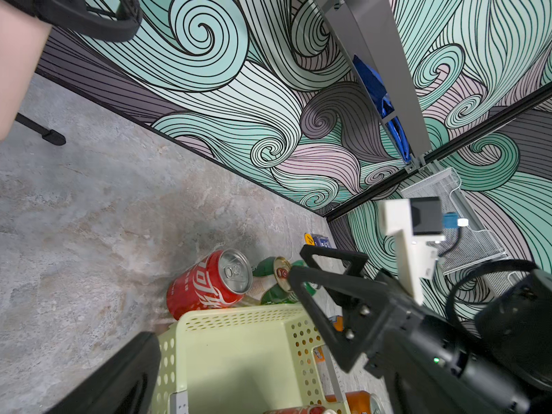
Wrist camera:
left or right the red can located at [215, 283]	Left.
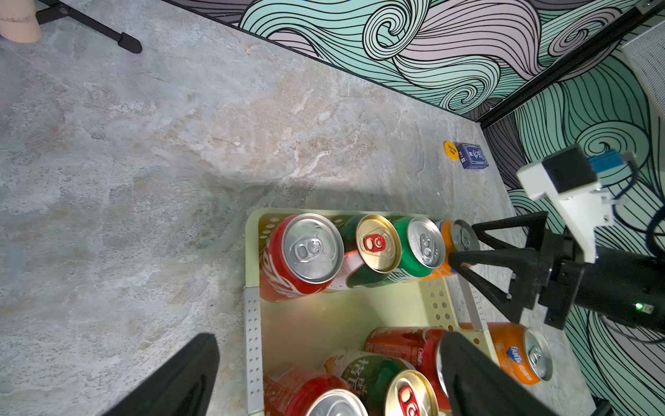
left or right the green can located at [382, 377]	Right.
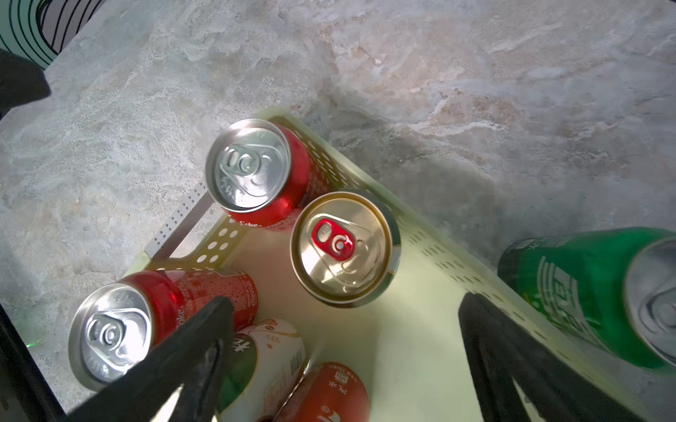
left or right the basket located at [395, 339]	Right.
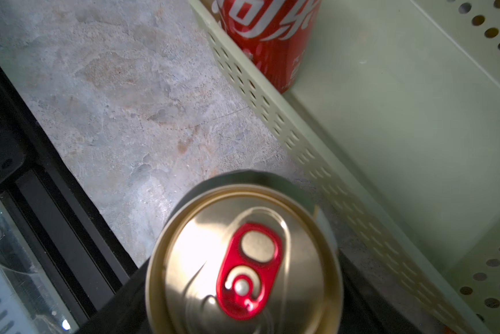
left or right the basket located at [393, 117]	Right.
